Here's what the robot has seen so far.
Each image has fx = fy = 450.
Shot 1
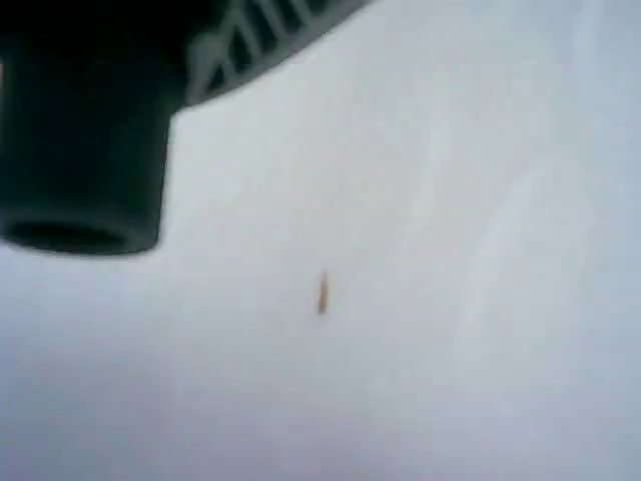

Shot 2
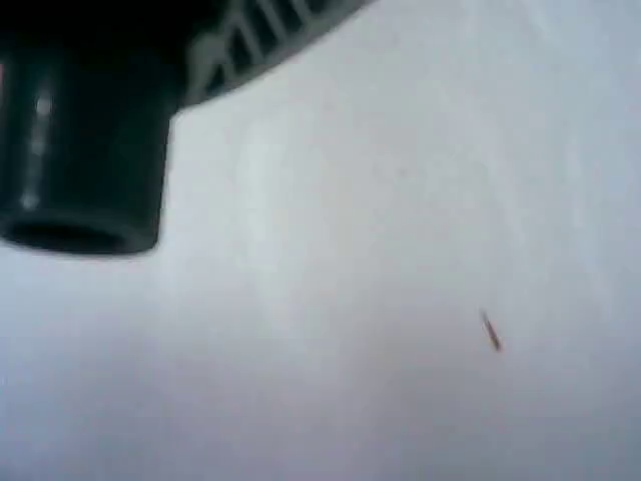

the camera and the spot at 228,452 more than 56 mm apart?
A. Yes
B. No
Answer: A. Yes
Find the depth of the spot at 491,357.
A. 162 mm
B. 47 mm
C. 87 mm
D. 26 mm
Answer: C. 87 mm
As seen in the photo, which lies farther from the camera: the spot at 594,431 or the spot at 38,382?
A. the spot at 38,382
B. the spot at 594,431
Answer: B. the spot at 594,431
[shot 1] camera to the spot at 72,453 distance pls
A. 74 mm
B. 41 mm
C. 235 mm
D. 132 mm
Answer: A. 74 mm
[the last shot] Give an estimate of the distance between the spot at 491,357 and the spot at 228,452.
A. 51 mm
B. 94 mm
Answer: A. 51 mm
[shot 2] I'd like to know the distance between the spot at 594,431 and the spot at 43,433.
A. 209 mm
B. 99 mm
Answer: B. 99 mm
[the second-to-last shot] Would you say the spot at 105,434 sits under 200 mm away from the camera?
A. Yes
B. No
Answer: A. Yes
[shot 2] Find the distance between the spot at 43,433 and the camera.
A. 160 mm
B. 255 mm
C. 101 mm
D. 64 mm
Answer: D. 64 mm
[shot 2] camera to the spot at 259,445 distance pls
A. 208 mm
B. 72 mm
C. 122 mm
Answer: B. 72 mm
